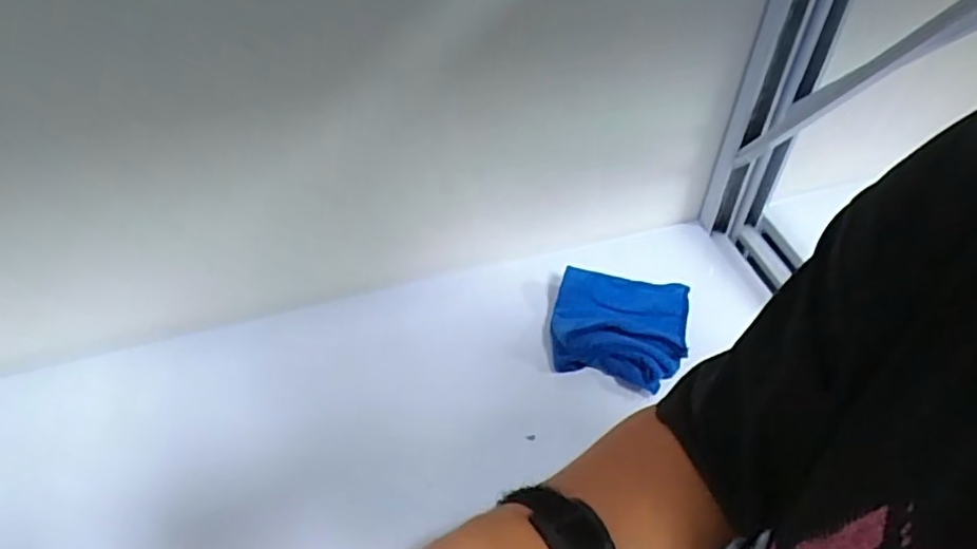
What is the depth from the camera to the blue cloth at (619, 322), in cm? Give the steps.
Opposite edges: (549, 326), (687, 347)
True span parallel to the image plane ≈ 19.0 cm
Span in the image = sqrt((687 - 549)^2 + (347 - 326)^2) = 140 px
Focal length ≈ 640 px
Depth = focal length * true span / span in the image = 640 * 19.0 / 140 = 86.9 cm
